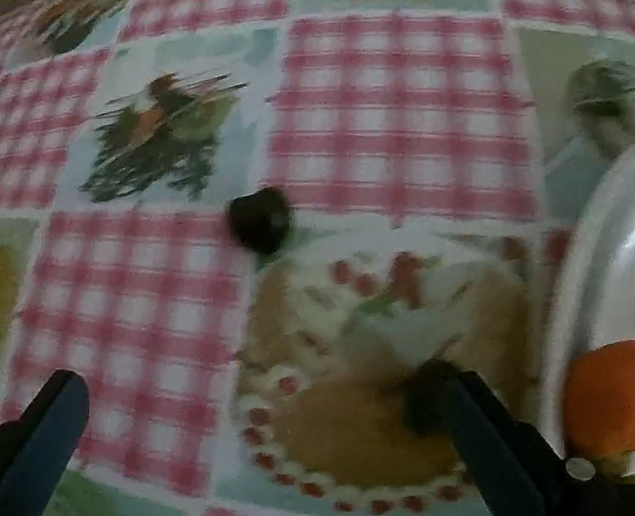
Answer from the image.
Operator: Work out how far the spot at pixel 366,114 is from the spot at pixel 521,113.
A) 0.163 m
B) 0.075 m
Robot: B
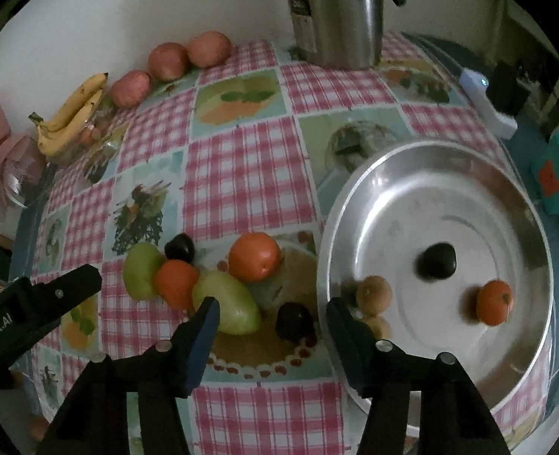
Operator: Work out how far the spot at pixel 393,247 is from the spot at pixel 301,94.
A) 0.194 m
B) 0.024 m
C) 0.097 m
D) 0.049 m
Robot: A
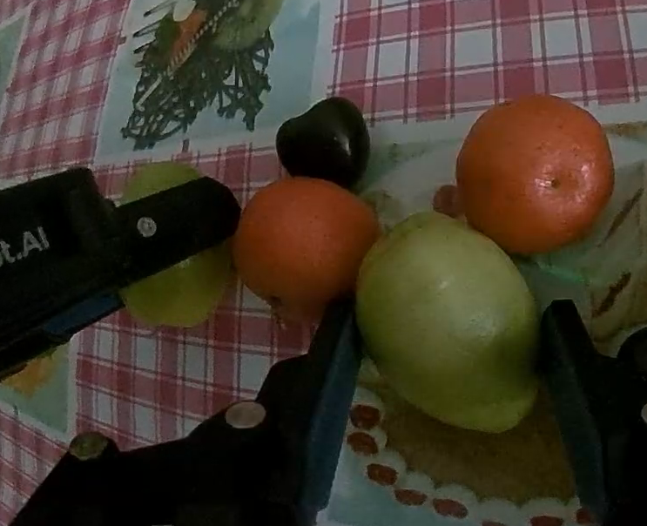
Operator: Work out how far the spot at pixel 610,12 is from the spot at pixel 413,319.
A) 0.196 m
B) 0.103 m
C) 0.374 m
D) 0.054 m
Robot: B
